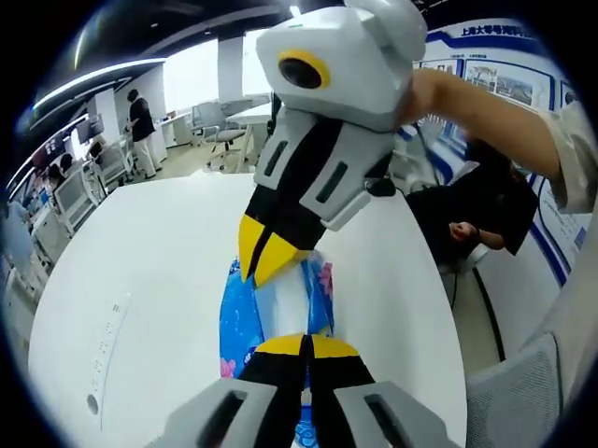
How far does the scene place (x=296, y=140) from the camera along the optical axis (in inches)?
4.38

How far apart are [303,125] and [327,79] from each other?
46 millimetres

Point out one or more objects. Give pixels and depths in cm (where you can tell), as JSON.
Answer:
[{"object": "person", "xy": [476, 218]}, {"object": "white table", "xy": [149, 244], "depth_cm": 33.2}, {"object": "soft blue pack", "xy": [277, 303], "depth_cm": 12.6}]

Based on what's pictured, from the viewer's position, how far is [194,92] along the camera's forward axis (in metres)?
2.681

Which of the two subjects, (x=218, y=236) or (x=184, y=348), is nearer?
(x=184, y=348)

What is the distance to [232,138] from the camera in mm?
2099

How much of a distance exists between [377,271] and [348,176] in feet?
0.822

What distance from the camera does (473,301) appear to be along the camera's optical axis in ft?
3.329

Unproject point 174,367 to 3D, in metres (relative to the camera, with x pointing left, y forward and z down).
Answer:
(0.181, 0.180, 0.167)

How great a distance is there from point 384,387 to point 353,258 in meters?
0.288

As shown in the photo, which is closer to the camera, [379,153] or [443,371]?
[379,153]

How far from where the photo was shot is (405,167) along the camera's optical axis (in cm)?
110.9

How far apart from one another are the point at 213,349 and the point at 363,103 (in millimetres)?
288

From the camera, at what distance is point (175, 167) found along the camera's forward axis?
2.382 metres

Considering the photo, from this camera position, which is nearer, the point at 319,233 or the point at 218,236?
the point at 319,233

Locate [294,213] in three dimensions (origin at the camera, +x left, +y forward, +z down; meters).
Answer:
(0.008, 0.113, -0.017)

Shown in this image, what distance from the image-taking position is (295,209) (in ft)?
0.369

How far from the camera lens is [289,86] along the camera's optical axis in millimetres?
78
